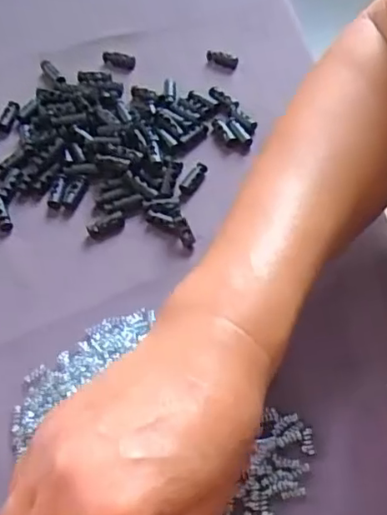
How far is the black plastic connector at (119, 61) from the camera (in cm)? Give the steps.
Edge pixels: (102, 56), (135, 65)
True span ~ 2.7 cm
Span in pixels = sqrt((135 - 102)**2 + (65 - 56)**2) = 34 px
Focal length ~ 580 px
Depth = focal length * true span / span in pixels = 580 * 2.7 / 34 = 46.1 cm
